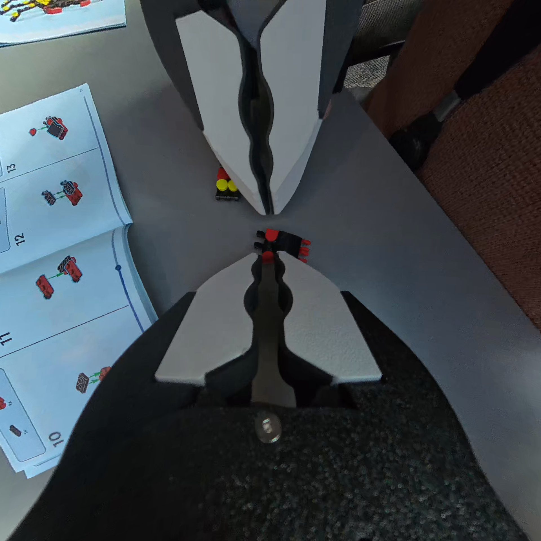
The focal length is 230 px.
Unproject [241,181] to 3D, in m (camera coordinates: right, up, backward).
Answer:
(-0.017, 0.051, -0.131)

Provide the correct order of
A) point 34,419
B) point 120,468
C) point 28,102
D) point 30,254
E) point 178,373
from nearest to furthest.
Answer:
1. point 120,468
2. point 178,373
3. point 34,419
4. point 30,254
5. point 28,102

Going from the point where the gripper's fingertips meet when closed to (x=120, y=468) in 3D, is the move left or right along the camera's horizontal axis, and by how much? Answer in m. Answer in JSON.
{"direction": "left", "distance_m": 0.028}

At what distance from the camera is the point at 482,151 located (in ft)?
0.427

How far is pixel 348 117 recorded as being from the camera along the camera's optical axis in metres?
0.180

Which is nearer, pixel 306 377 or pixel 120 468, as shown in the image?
pixel 120 468

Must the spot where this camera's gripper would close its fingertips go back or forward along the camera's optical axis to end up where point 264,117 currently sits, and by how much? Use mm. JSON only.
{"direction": "forward", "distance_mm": 34}

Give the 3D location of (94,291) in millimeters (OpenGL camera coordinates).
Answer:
(-102, -12, -132)

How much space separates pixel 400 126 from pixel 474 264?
0.376 feet

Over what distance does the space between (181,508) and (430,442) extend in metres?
0.052

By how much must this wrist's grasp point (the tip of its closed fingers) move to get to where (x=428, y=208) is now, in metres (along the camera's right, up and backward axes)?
(0.113, 0.035, -0.019)

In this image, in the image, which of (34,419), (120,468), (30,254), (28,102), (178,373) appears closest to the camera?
(120,468)

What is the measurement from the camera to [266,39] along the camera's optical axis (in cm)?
9.5

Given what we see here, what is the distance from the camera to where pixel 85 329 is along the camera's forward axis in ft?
0.426

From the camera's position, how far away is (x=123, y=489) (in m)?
0.041

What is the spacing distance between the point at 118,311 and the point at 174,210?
78mm

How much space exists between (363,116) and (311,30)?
0.354 feet

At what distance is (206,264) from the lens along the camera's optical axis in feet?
0.516

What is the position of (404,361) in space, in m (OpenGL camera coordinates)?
(0.040, -0.027, -0.068)

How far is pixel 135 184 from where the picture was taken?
17.1 centimetres

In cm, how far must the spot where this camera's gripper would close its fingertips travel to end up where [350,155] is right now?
10.3

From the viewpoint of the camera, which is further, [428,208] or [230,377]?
[428,208]

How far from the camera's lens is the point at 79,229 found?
0.161 metres

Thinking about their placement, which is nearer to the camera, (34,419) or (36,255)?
(34,419)

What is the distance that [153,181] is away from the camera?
17.1 cm

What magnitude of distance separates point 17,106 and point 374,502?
321 millimetres
